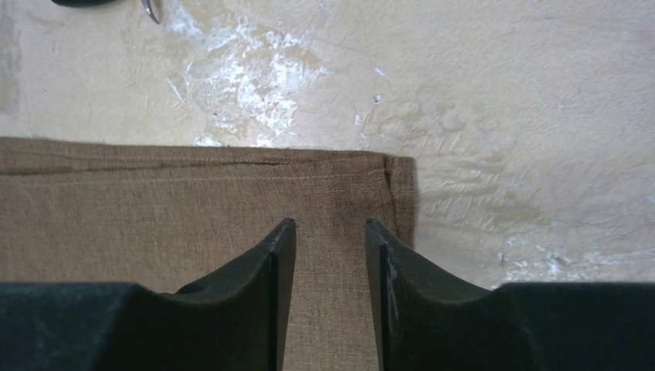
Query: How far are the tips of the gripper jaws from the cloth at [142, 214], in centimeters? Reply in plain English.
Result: 14.4 cm.
